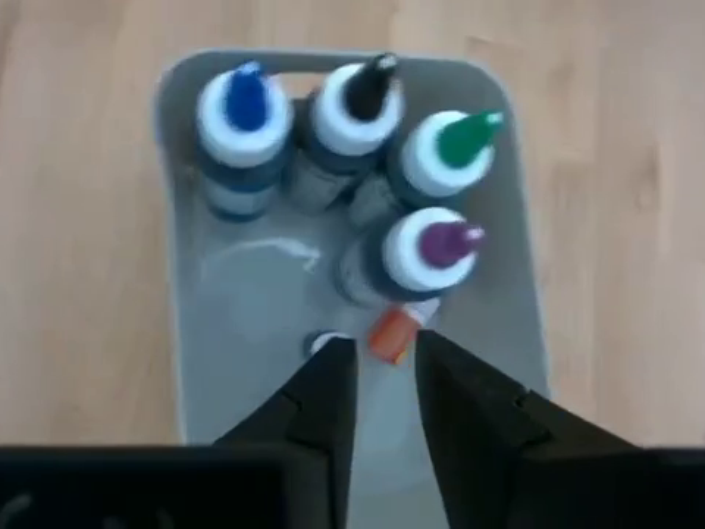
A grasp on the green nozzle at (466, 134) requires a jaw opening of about 1.1 centimetres.
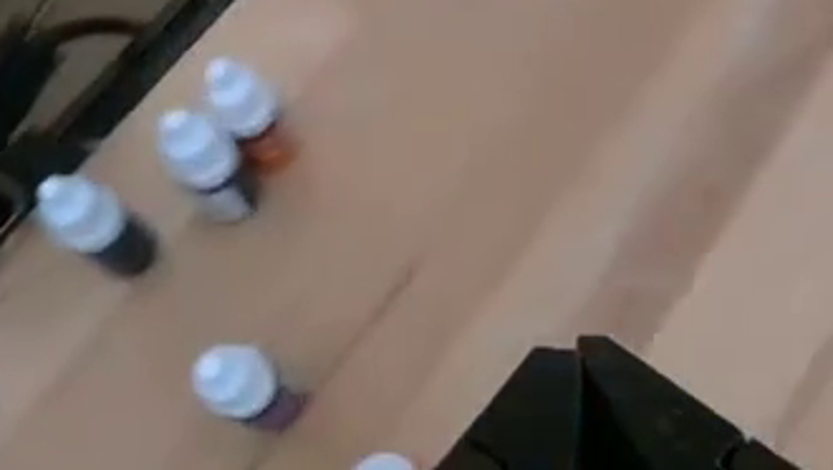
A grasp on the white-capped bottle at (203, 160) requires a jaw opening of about 1.7 centimetres.
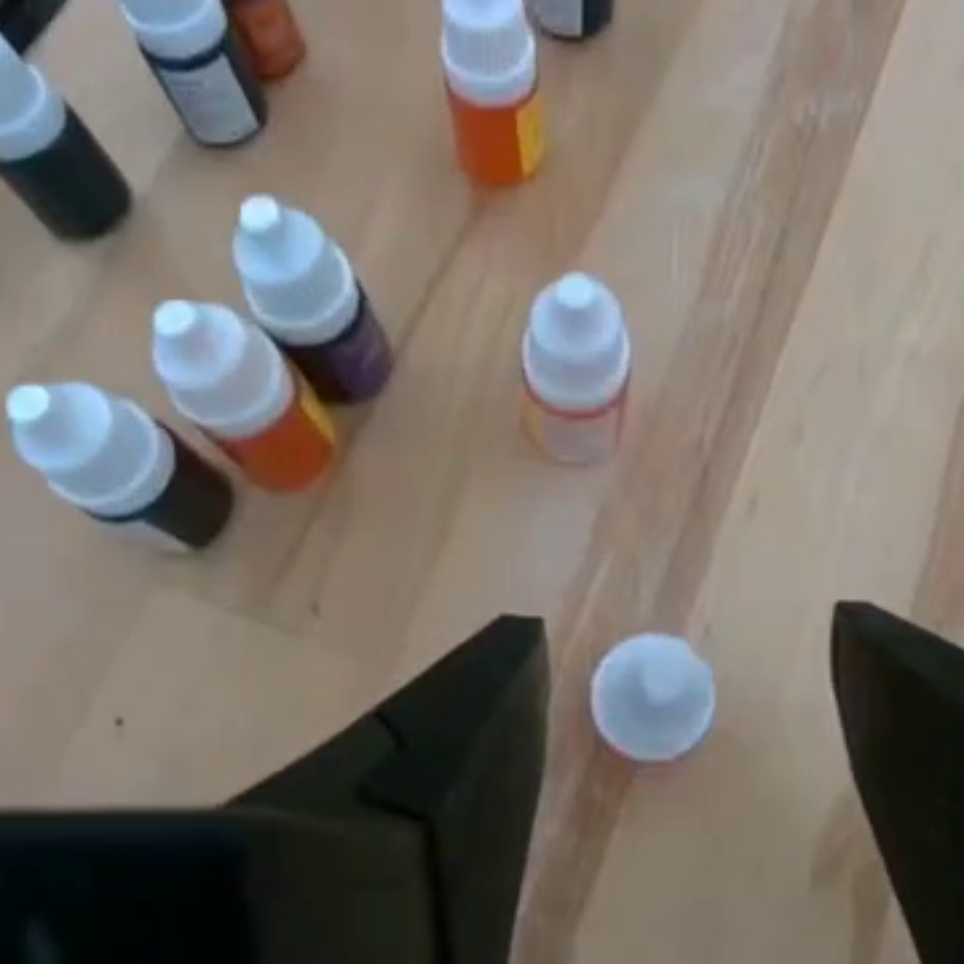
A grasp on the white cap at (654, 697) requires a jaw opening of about 1.9 centimetres.
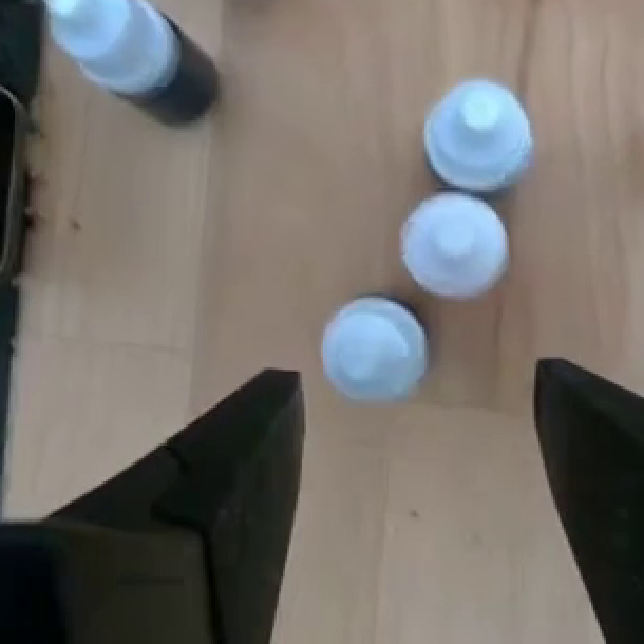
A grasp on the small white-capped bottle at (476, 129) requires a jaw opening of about 1.7 centimetres.
